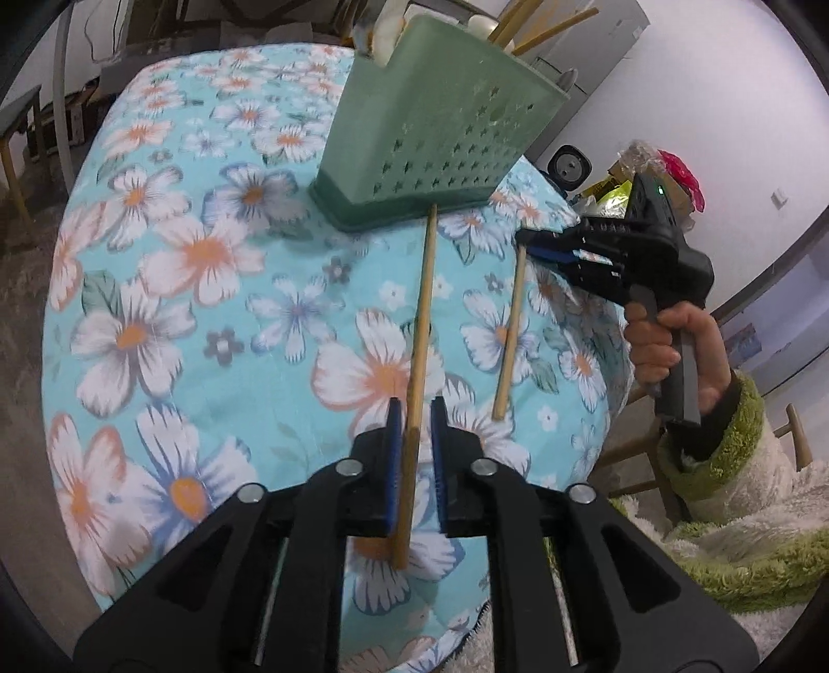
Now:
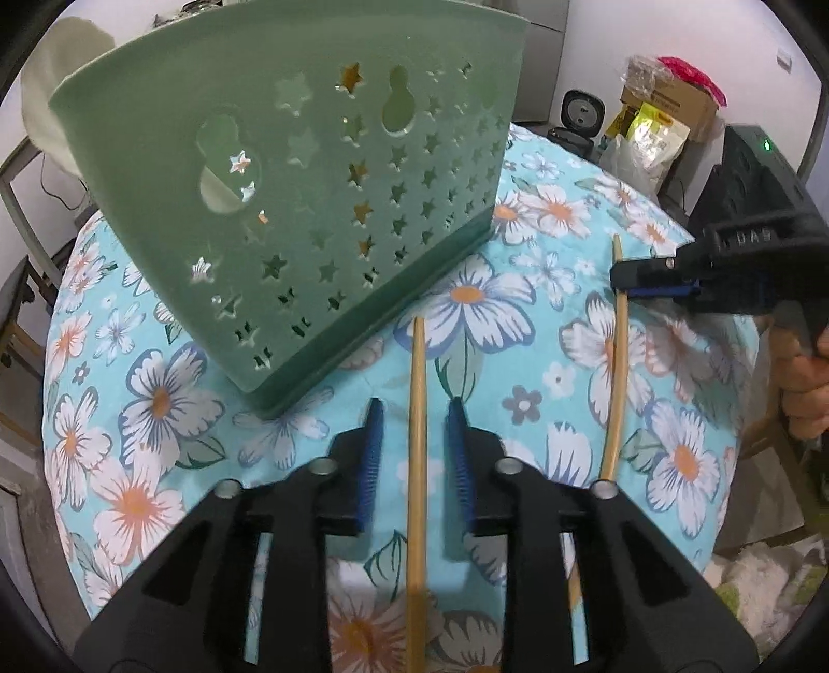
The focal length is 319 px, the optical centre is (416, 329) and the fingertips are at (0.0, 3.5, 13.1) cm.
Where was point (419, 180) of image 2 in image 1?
[481, 149]
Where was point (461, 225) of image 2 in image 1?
[479, 187]
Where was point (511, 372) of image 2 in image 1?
[489, 265]
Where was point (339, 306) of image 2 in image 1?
[416, 188]
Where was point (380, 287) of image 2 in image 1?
[434, 191]
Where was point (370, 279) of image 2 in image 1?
[435, 184]
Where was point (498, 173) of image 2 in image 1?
[508, 169]
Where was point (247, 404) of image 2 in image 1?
[329, 219]
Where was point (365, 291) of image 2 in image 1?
[428, 189]
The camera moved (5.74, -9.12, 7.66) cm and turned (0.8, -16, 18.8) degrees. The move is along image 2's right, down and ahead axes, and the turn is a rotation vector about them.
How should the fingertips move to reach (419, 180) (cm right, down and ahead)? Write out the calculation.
In image 1: (481, 149)
Lens distortion: large, but it has little effect on this depth
Without the rotation = (481, 149) rotated by (-0.8, 16, -18.8) degrees = (511, 115)
Parallax in x = 511 - 419 = 92 px
Pixels from centre = 511 - 416 = 95 px
Depth = (focal length * move right - pixels from centre * move ahead) / parallax = (319 * 5.74 - 95 * 7.66) / 92 = (1831.06 - 727.7) / 92 = 1103.36 / 92 = 12.0 cm
Right of the camera ≈ 0.1 cm
Down from the camera ≈ -6.1 cm
Offset = (right, down, depth) - fingertips = (0.1, -6.1, 12.0) - (0.0, 3.5, 13.1) = (0.1, -9.6, -1.1) cm
Between the fingers? no
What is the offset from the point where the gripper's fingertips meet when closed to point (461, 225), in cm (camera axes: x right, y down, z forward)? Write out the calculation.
In image 1: (479, 187)
Lens distortion: too large to triangulate
Depth ≈ 17.0 cm
Right of the camera ≈ 2.5 cm
Down from the camera ≈ -5.8 cm
Offset = (right, down, depth) - fingertips = (2.5, -5.8, 17.0) - (0.0, 3.5, 13.1) = (2.5, -9.3, 3.9) cm
Between the fingers? no
